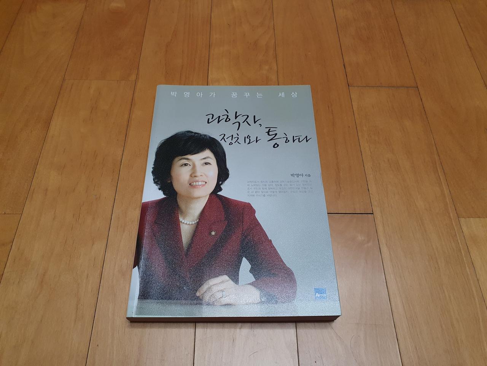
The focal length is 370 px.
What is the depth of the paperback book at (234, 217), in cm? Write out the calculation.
Edges: (233, 86), (233, 320)
Real size ≈ 20.5 cm
Size in the image = 320 − 86 = 234 px
Depth = focal length × real size ÷ size in the image = 370 × 20.5 ÷ 234 = 32.4 cm
